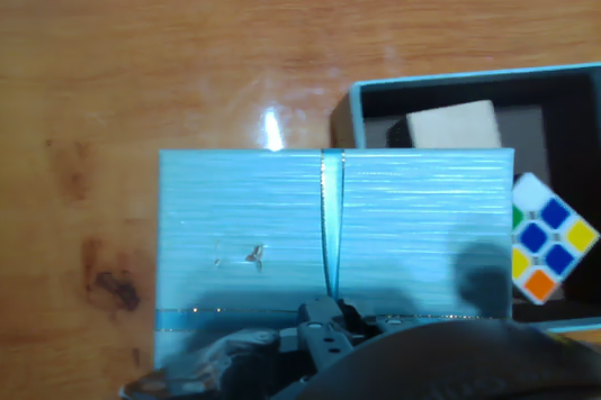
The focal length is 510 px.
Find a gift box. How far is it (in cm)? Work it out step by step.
Pixel: (371, 227)
Edge pixels: (158, 258), (510, 255)
Apparent span = √((510 − 158)² + (258 − 255)²) = 352 px
True span ≈ 12.1 cm
Distance from the camera = focal length × true span ÷ apparent span = 510 × 12.1 ÷ 352 = 17.5 cm
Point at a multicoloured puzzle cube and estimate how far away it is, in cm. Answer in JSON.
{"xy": [554, 236], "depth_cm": 29.4}
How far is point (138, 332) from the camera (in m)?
0.35
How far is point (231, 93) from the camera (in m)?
0.35
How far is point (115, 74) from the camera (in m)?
0.35
